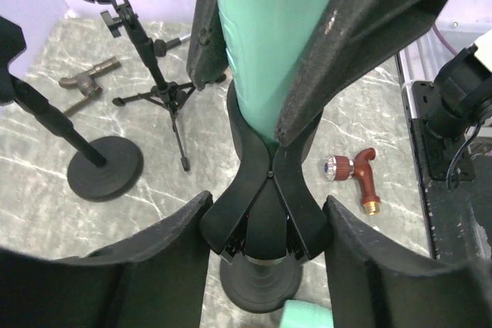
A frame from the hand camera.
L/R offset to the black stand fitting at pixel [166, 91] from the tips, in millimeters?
173 left
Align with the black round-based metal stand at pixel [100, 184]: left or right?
left
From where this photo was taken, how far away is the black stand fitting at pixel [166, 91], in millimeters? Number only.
442
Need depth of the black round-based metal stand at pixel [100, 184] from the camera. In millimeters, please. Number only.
429
